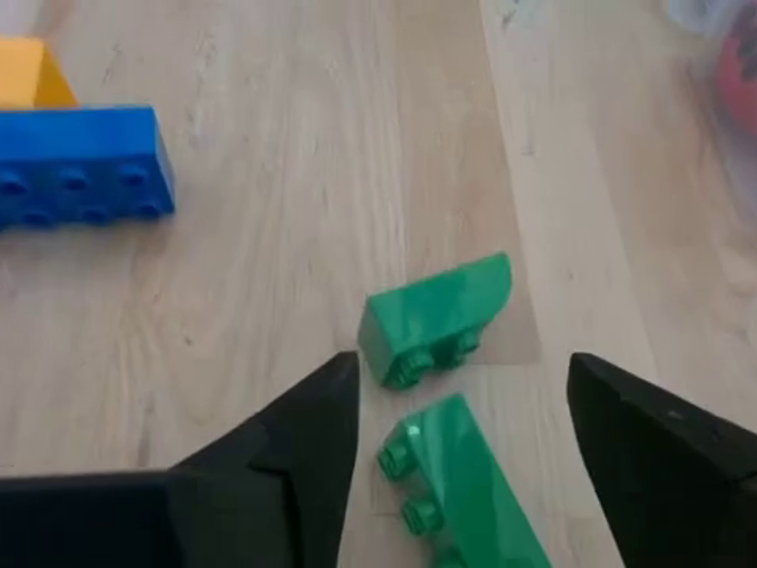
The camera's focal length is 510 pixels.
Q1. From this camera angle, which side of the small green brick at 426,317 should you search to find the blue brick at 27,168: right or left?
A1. left

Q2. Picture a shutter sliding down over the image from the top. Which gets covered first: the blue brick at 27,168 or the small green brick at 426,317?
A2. the blue brick

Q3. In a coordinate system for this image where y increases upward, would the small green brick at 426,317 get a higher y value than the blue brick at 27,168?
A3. no

